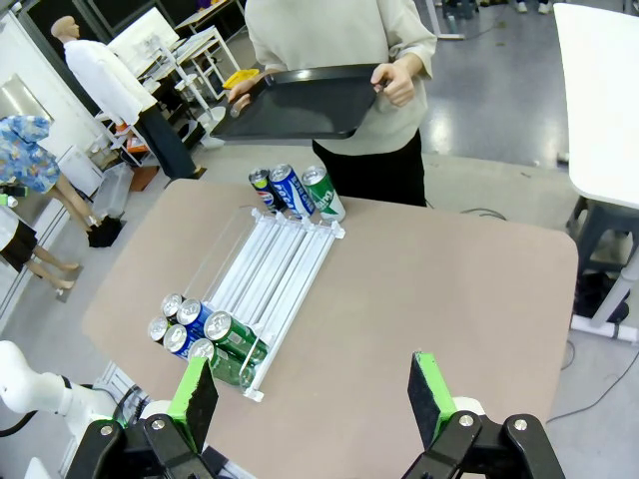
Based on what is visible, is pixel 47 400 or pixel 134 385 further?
pixel 134 385

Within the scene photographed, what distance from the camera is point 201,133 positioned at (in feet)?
10.34

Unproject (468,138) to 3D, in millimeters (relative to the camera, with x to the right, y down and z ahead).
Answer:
(878, -665, 1973)

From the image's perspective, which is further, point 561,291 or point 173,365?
point 173,365

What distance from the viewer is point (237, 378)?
1.913 ft

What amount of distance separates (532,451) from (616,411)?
4.981 ft

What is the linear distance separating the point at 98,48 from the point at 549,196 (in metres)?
2.76

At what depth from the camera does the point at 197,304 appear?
60.2cm

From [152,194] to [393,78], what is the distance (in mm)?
2858

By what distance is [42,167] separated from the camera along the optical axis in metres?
2.24

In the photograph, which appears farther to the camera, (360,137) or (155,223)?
(155,223)

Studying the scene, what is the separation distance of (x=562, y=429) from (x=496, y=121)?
1749 mm

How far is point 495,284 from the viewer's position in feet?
1.87

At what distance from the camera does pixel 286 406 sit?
0.59m

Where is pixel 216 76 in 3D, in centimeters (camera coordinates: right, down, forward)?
(-123.0, -203.9, 381.8)

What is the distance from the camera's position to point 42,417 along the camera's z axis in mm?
2095

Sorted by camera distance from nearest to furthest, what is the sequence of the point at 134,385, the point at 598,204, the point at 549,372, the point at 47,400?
the point at 549,372, the point at 47,400, the point at 134,385, the point at 598,204

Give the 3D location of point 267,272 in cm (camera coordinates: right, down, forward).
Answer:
(-11.4, 4.9, 76.6)

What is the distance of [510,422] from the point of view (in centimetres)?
8.7

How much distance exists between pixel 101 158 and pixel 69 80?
117.9 cm

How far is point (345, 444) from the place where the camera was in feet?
1.69

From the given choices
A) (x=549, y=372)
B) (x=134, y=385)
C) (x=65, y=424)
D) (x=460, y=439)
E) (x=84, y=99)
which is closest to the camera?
(x=460, y=439)

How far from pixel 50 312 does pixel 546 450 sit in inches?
147.57
